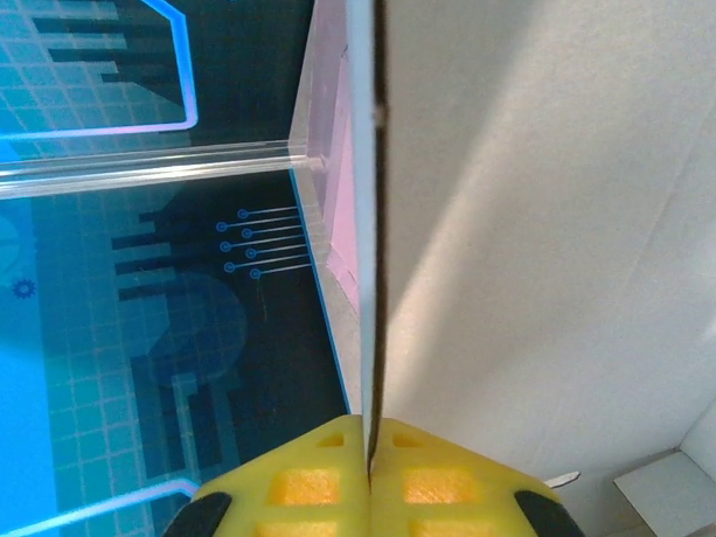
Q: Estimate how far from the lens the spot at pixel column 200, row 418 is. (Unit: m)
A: 0.679 m.
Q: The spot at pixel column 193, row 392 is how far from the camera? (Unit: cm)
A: 68.8 cm.
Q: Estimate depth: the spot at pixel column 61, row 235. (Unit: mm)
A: 714 mm.
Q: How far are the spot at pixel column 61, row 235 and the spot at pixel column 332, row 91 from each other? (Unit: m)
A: 0.529 m.
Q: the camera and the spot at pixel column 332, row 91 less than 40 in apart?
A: Yes.
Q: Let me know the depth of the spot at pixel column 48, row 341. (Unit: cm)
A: 66.4 cm.
